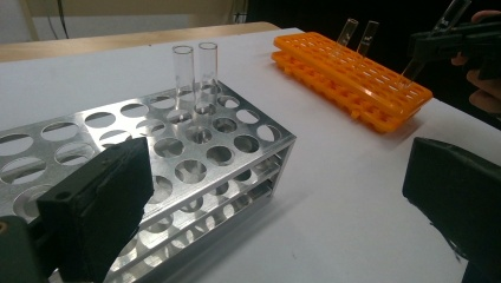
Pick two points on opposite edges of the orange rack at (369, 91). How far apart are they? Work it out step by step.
Physical span ≈ 23.8 cm
Edge pixels: (274, 43), (412, 115)
Span in the image = √((412 - 274)² + (115 - 43)²) = 156 px
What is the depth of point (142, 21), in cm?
153.2
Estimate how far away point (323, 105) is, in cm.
39.2
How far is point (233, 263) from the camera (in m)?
0.191
